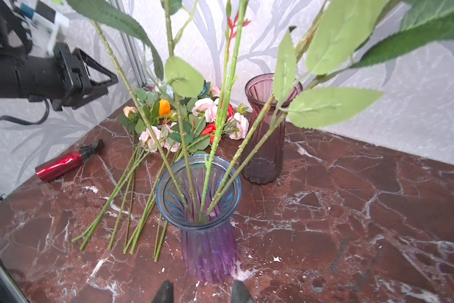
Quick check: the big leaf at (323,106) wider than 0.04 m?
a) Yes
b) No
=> b
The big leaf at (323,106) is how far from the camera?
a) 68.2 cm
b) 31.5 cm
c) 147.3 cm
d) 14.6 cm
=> d
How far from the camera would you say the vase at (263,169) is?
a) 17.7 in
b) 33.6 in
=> a
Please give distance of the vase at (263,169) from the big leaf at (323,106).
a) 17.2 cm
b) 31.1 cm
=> b
